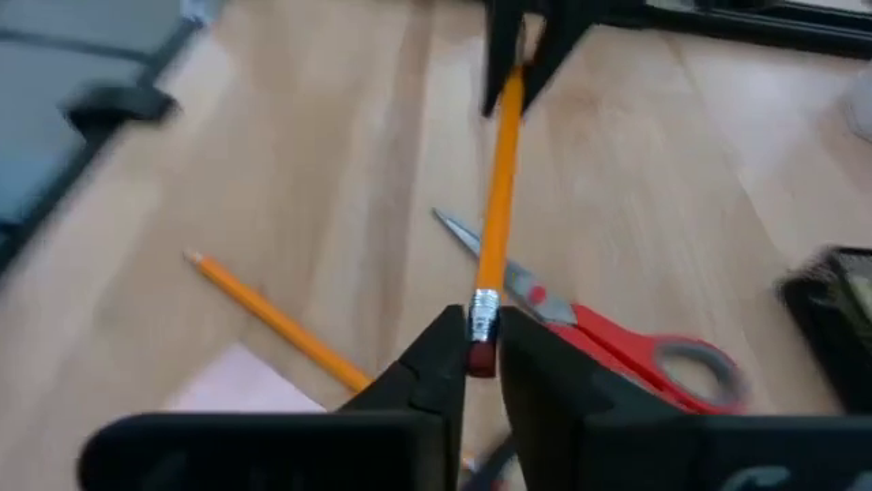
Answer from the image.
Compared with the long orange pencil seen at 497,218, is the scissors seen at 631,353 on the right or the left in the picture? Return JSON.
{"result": "right"}

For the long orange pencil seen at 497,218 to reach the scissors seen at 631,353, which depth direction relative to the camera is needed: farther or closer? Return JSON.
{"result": "farther"}

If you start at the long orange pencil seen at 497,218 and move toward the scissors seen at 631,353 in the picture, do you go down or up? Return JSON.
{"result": "down"}

